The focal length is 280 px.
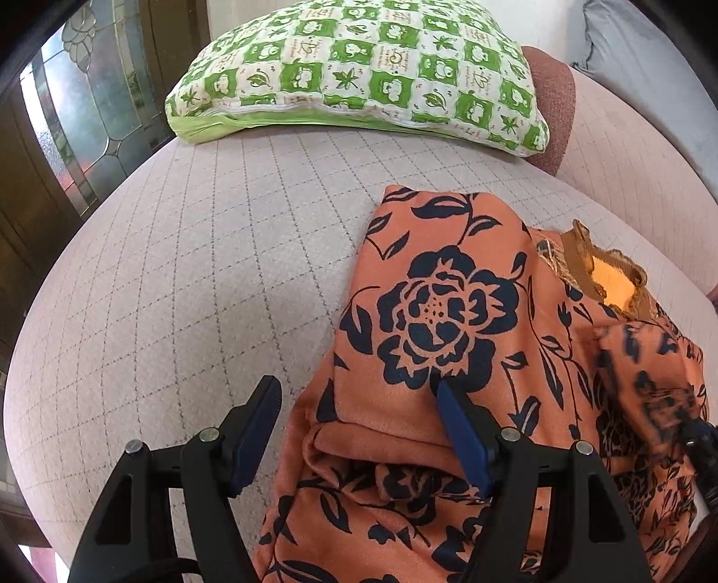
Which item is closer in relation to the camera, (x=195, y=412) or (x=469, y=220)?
(x=195, y=412)

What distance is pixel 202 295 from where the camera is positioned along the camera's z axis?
6.69 inches

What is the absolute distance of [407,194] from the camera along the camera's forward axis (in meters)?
0.178

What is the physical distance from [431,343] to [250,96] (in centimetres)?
31.3

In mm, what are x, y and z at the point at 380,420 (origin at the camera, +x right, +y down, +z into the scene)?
(10, 48, 112)

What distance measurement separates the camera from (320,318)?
16.5cm

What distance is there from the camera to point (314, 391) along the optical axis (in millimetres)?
126

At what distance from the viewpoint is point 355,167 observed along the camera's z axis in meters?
0.256

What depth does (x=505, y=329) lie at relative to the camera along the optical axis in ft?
0.405

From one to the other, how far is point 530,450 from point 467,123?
32.1 cm

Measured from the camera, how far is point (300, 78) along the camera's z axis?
8.31 inches

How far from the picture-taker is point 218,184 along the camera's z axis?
240 mm

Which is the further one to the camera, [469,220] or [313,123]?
[313,123]

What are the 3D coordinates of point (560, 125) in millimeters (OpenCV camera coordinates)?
(326, -294, 275)

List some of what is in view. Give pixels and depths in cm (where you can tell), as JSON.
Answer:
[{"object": "pink padded backrest", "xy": [629, 148]}, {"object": "pale quilted cushion", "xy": [202, 269], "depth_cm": 18.2}]

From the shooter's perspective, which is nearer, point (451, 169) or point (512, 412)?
point (512, 412)

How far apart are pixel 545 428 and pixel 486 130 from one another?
1.015 feet

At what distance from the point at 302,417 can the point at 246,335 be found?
6.5 centimetres
